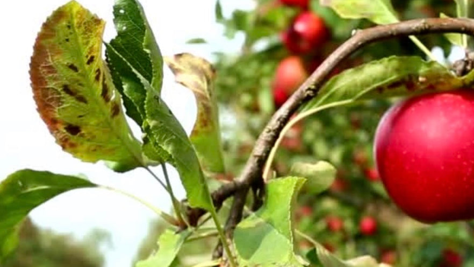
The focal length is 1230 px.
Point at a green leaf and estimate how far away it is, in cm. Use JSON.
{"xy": [80, 91], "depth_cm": 46.9}
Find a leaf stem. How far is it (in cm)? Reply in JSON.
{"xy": [145, 203], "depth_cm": 53.7}
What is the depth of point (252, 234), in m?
0.471
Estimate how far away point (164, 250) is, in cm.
51.1
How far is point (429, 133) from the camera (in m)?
0.541
